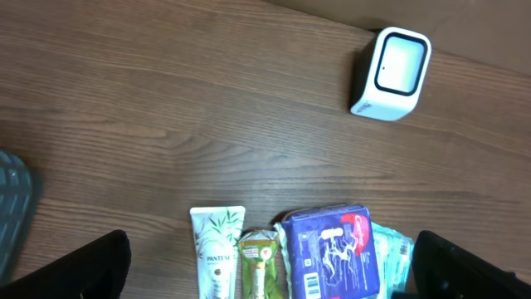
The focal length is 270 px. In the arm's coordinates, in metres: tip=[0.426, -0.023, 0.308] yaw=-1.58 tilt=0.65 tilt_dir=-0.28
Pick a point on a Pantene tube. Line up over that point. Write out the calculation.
Pantene tube: at (216, 221)
Going straight down, the gripper lands at: (223, 206)
Offset right in the image: about -0.010 m
Offset up in the image: about -0.020 m
Image right, in the arm's axes = (cos(yaw), sin(yaw)) = (cos(-1.58), sin(-1.58)) = (-0.009, -1.000)
Image up, in the arm's axes = (-sin(yaw), cos(yaw)) = (1.000, -0.009)
Move = offset right * image right + offset up * image up = -0.010 * (-0.009, -1.000) + (-0.020) * (1.000, -0.009) = (-0.020, 0.010) m
Goal = tip + move = (0.426, -0.023) + (-0.020, 0.010) = (0.406, -0.013) m
Length of the move = sqrt((-0.020)^2 + 0.010^2) = 0.022 m
Lined up before moving (within 0.02 m)? 0.022 >= 0.02, so no
